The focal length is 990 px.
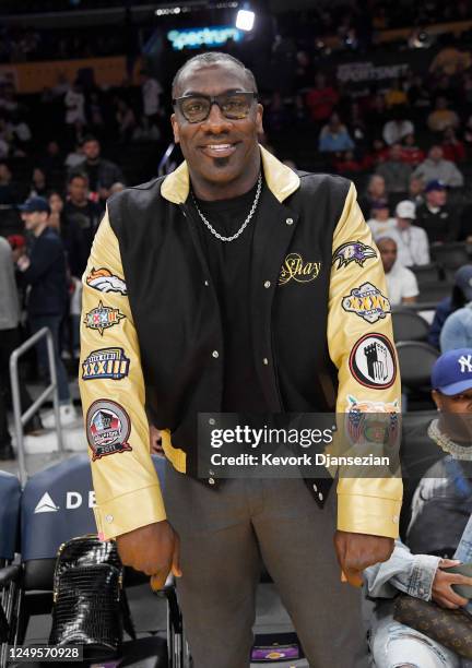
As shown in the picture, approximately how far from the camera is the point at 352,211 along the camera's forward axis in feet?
7.07

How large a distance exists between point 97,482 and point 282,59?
54.0 ft

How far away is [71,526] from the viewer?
351 cm

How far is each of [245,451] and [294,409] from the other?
141 millimetres

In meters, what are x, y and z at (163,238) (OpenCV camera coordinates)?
(-0.16, -0.21, 2.14)

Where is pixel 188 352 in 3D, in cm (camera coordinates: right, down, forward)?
(-10, 4, 208)

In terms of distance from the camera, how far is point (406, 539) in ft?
10.4

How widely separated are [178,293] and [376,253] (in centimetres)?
43

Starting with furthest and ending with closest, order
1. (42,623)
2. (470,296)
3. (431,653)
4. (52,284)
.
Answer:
(52,284), (470,296), (42,623), (431,653)

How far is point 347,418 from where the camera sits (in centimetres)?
202

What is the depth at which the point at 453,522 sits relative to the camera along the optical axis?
3.02 metres

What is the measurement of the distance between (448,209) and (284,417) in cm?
932

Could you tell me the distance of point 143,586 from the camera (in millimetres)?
4230

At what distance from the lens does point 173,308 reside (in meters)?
2.11

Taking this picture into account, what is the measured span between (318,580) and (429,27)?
19.6m

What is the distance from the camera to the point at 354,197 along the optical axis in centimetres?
218

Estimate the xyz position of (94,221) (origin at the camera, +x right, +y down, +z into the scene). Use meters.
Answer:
(-1.29, -1.03, 8.98)

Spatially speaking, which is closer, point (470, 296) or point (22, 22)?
point (470, 296)

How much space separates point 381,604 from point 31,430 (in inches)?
161

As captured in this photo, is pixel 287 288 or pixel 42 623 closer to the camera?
pixel 287 288

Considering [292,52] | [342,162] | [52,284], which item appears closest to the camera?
[52,284]

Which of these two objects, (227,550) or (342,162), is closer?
(227,550)

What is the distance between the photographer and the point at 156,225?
2152 mm
